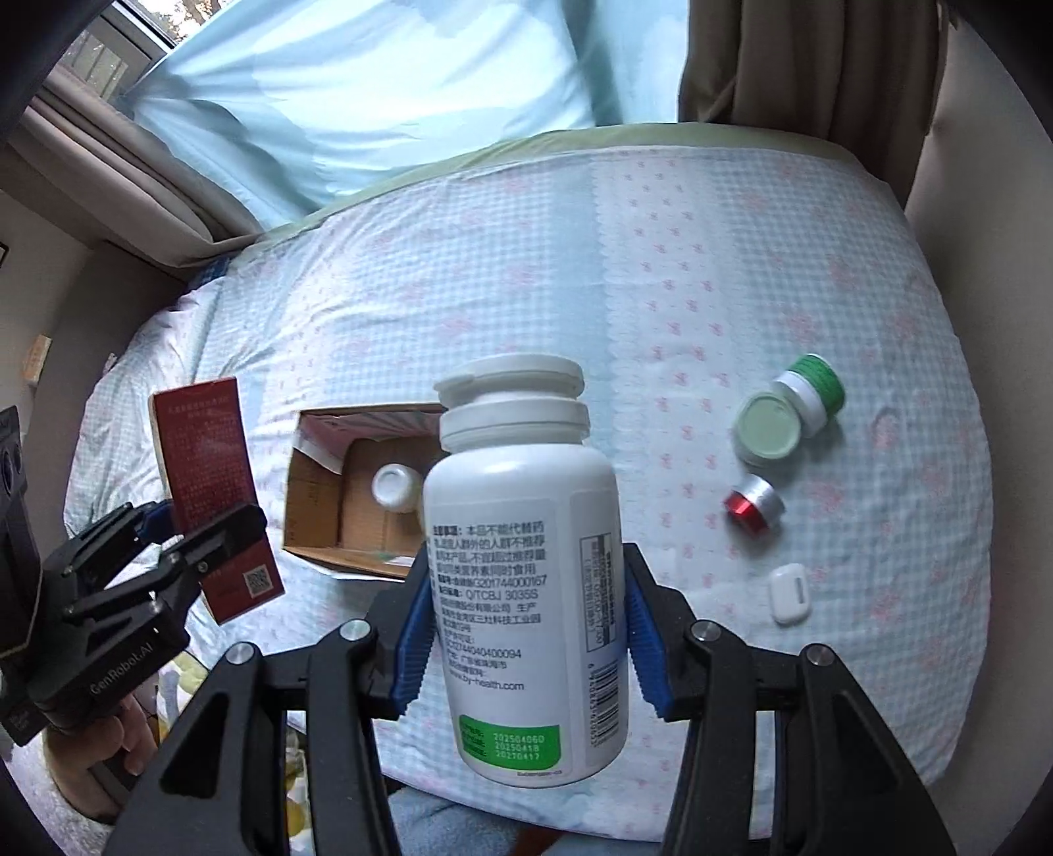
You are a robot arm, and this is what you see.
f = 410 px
Question: Please report the distance between the lens and the open cardboard box. A rough figure will do. Answer in a sentence.
Answer: From where the picture was taken, the open cardboard box is about 47 centimeters away.

Question: Now find how far the green-lidded jar seen at (813, 386) is from the open cardboard box seen at (316, 475). A rough figure will do. Answer in a sentence.
Answer: The open cardboard box and the green-lidded jar seen at (813, 386) sit about 57 centimeters from each other.

Question: I want to know how far the green-lidded jar seen at (813, 386) is from the camera. A rough figure will do. Answer in a sentence.
Answer: The picture puts the green-lidded jar seen at (813, 386) at a depth of 31 centimeters.

Question: Grasp planning: width of the white pill bottle? A rough figure will do. Answer in a sentence.
Answer: Measured across, the white pill bottle comes to 5 centimeters.

Question: Work out how far the pale green jar seen at (769, 428) is from the white earbud case seen at (790, 593). A rough figure will do. Answer in a sentence.
Answer: The actual distance between the pale green jar seen at (769, 428) and the white earbud case is close to 16 centimeters.

